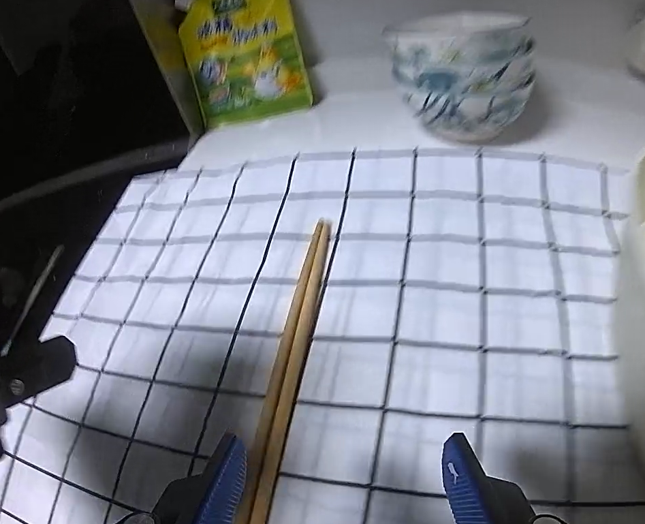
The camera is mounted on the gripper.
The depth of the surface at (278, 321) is 24.3 centimeters.
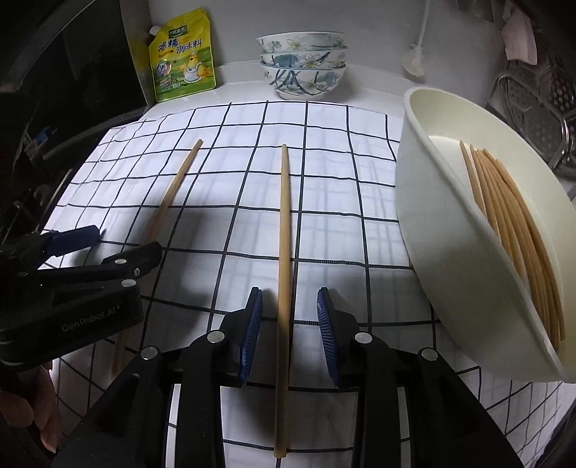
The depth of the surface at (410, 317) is 12.0 centimeters.
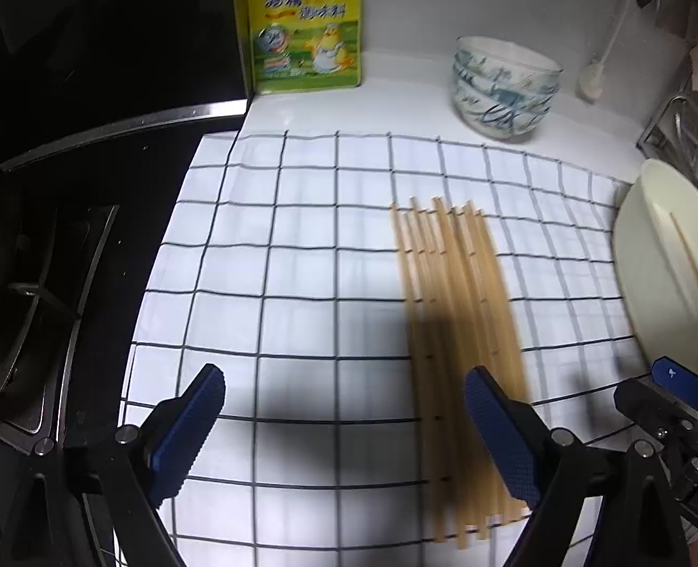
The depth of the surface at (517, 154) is 27.8 centimeters.
